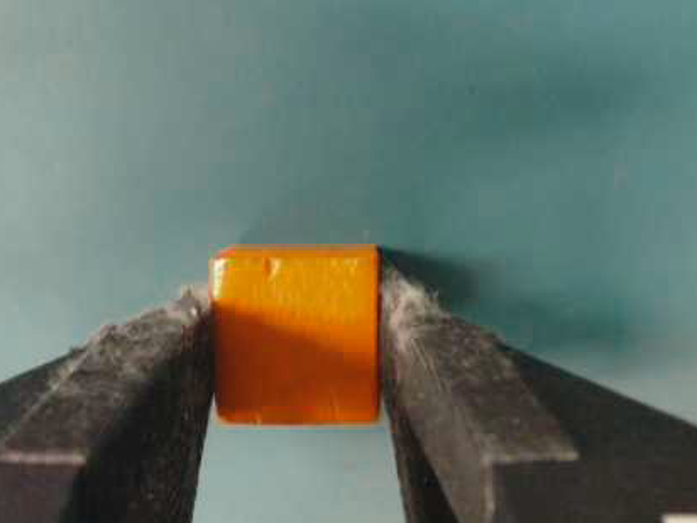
### Distance, the surface at (464, 131) to the surface at (202, 33) in inches?
1.7 inches

### The surface at (202, 33) — depth in inches?
6.6 inches

### What's the depth to the surface at (102, 224) in inches?
6.8 inches

### Guess how far the surface at (105, 259) is from the lens. (Unit: inches)
6.8 inches

### Range to the surface at (285, 171) in inches?
6.7 inches

### How far does the camera sit from the surface at (266, 503) in inches?
6.9 inches

